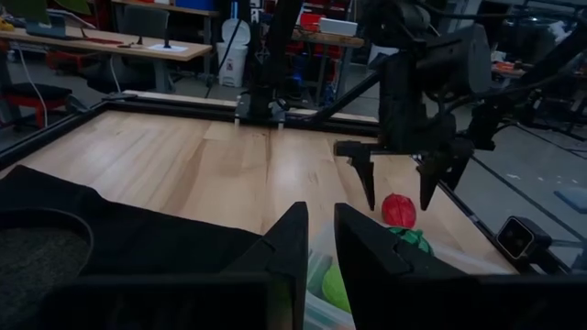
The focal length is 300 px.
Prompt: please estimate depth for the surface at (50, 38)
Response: About 2027 millimetres

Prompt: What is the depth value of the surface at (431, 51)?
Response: About 355 millimetres

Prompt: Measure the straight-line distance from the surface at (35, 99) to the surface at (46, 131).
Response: About 2417 millimetres

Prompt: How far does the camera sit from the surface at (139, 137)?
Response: About 599 millimetres

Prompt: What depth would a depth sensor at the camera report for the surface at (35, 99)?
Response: About 2298 millimetres

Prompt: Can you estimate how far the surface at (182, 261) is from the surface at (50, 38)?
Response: About 2524 millimetres

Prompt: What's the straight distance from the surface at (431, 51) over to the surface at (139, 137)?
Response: About 543 millimetres

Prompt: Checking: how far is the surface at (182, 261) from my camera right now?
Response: About 318 millimetres

